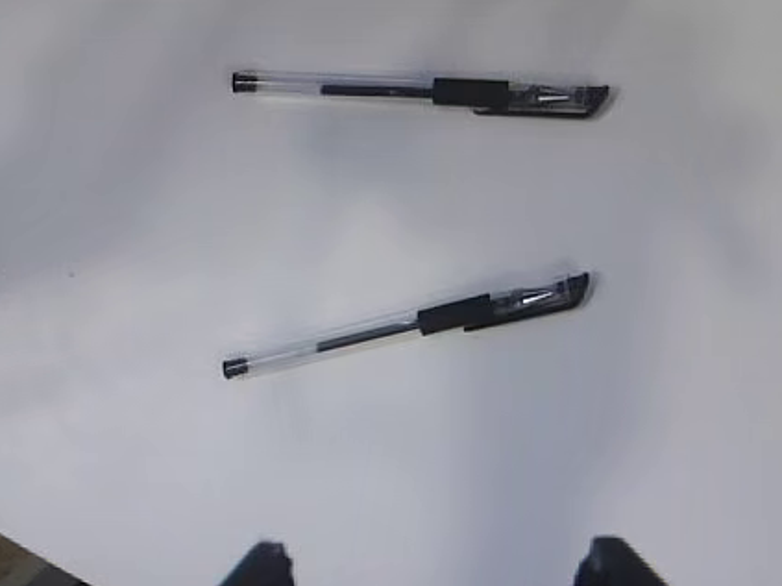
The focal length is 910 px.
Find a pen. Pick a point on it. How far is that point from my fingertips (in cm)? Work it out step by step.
Where the fingertips would meet: at (429, 565), depth ≈ 12.1 cm
Pen: at (490, 309), depth ≈ 35.4 cm
Ahead = object depth - fingertip depth = 35.4 - 12.1 = 23.3 cm
Right of the fingertips ≈ 2.2 cm
Down from the fingertips ≈ -5.1 cm
Total distance = √(ahead² + right² + down²) = √(23.3² + 2.2² + (-5.1)²) = 24.0 cm
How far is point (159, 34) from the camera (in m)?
0.383
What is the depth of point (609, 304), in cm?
35.3
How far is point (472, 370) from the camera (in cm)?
36.1
